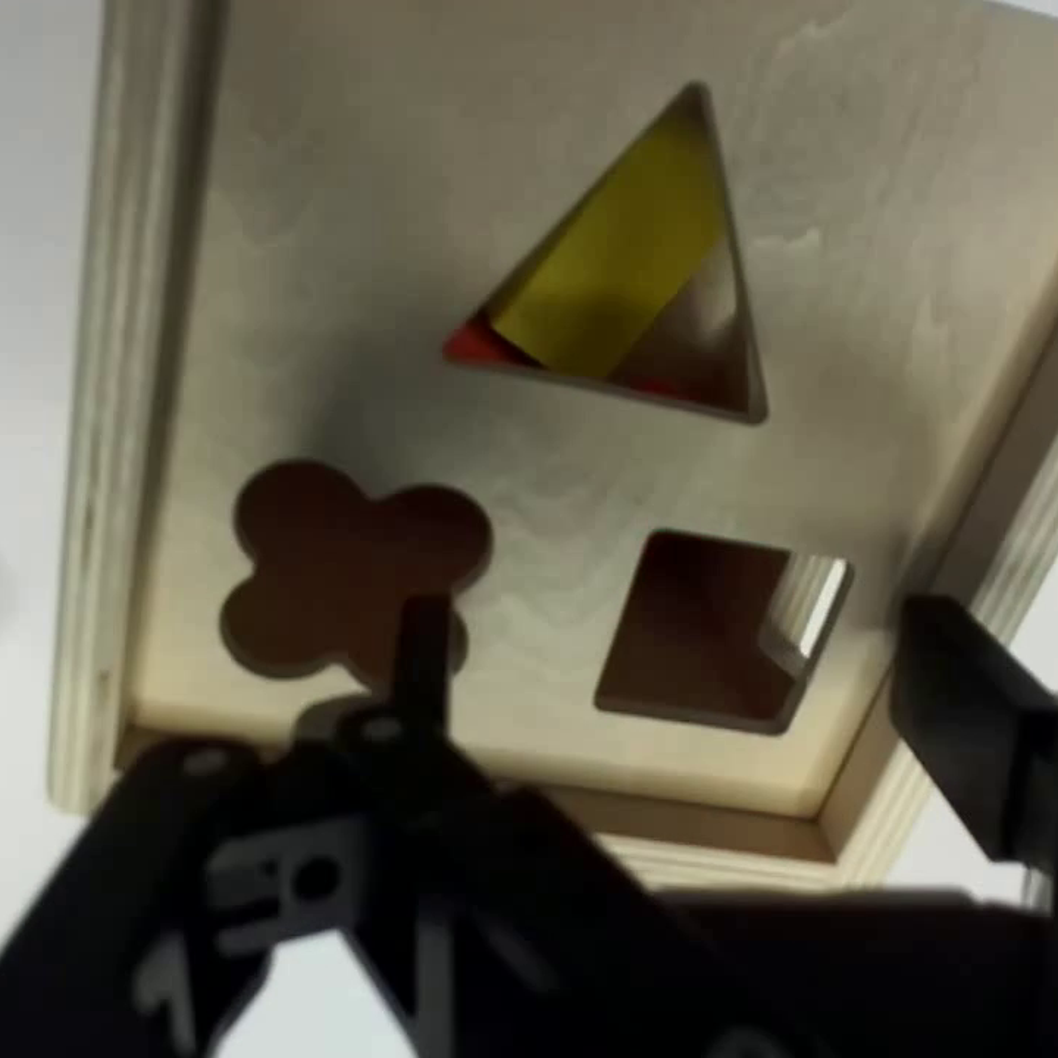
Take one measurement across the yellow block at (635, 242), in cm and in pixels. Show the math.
Real size ≈ 3.6 cm
Edges: (532, 358), (717, 152)
Size in the image = √((717 − 532)² + (358 − 152)²) = 277 px
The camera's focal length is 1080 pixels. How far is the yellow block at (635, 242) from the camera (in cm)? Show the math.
Depth = focal length × real size ÷ size in the image = 1080 × 3.6 ÷ 277 = 14.0 cm
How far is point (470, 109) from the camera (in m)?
0.132
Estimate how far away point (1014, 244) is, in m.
0.144
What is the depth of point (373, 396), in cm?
14.9
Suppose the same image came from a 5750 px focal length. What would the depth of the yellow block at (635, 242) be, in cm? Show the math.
Depth = focal length × real size ÷ size in the image = 5750 × 3.6 ÷ 277 = 74.7 cm
